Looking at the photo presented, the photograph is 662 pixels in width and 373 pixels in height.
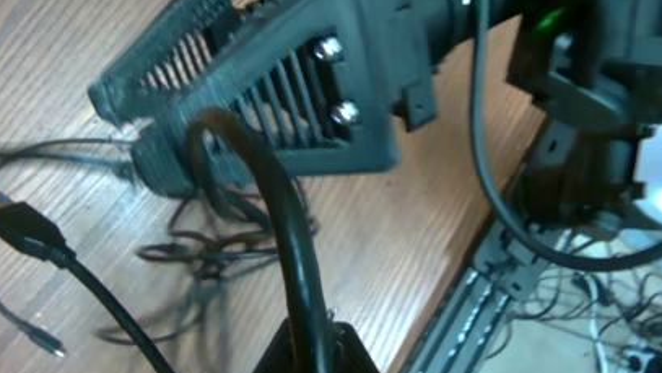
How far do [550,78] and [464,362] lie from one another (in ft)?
1.106

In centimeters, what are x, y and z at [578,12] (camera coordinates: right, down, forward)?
(10.6, -7.5, 22.3)

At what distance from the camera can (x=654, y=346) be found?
1573 mm

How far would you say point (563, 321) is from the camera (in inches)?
60.05

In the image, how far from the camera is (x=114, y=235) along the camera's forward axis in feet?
1.462

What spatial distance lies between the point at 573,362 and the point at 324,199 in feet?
4.329

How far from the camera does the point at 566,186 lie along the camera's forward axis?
436mm

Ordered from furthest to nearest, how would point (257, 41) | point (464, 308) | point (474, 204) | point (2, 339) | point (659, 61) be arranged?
point (474, 204)
point (464, 308)
point (2, 339)
point (659, 61)
point (257, 41)

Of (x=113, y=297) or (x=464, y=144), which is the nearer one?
(x=113, y=297)

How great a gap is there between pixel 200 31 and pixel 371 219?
0.321 metres

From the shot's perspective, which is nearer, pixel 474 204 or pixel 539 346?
pixel 474 204

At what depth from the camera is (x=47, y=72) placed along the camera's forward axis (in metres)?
0.447

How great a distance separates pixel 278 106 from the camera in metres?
0.166

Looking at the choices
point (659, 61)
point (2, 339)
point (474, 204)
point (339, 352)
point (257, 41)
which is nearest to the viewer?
point (339, 352)

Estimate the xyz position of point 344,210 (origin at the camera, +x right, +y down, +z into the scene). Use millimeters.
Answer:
(12, 23, 505)

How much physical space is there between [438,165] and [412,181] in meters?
0.035

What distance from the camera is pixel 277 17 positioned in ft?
0.488

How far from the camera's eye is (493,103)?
56.9 cm

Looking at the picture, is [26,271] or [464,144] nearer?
[26,271]

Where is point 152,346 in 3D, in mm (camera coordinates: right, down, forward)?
(-148, 132, 443)

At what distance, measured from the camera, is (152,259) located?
1.482 ft

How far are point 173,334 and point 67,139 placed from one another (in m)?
0.188

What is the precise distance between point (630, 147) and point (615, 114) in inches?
7.04
